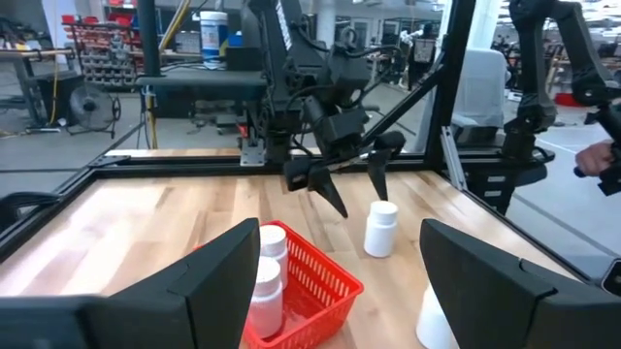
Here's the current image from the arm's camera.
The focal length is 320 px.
After the wrist spins the camera half a turn around its viewing axis, where would the cap at (268, 270) be relative to the bottle at (380, 233): right or left? Format: JSON
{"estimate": "right"}

If someone pokes the left side of the cap at (268, 270) from the camera's perspective, does it slide closer or farther with respect to the bottle at (380, 233)? Format: JSON
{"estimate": "closer"}

Does the bottle at (380, 233) miss out on being the more distant of it and the cap at (268, 270) from the lens? Format: JSON
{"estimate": "no"}

